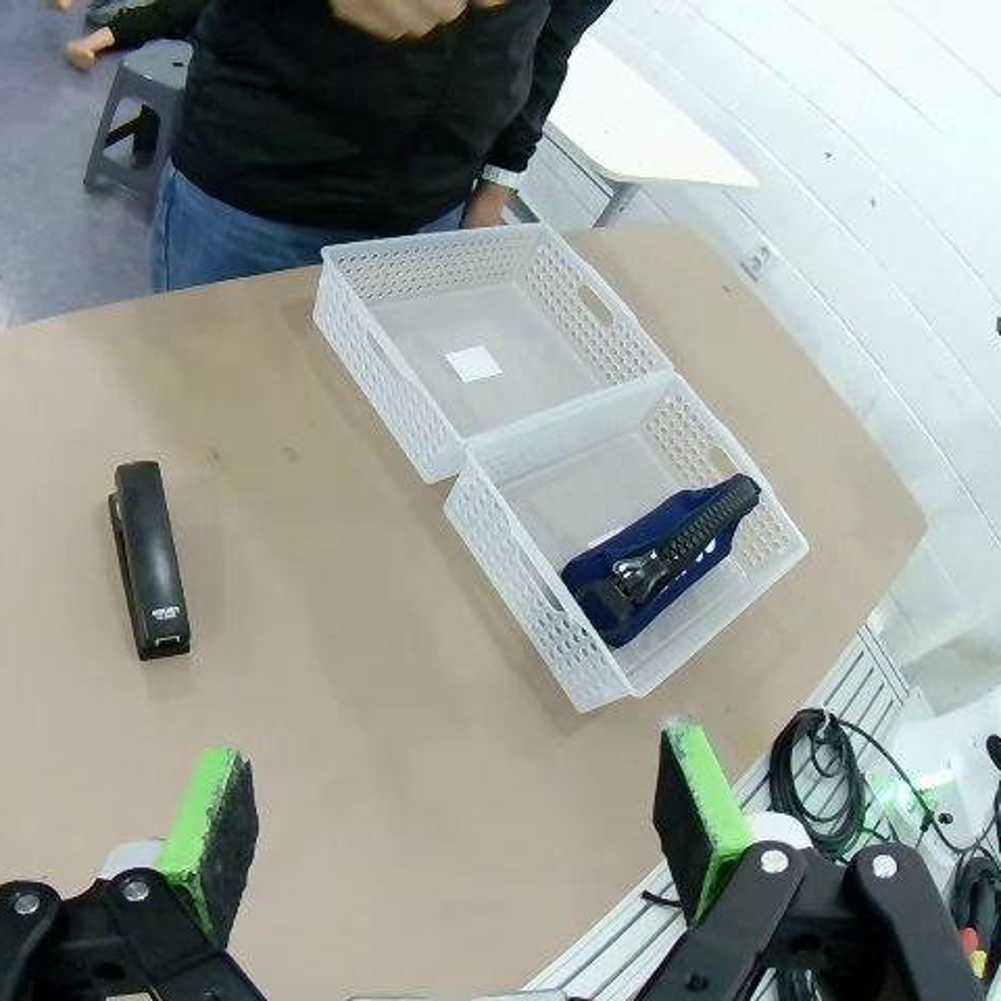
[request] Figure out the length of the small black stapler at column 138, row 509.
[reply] 118 millimeters.
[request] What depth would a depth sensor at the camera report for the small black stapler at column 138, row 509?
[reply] 428 millimeters.
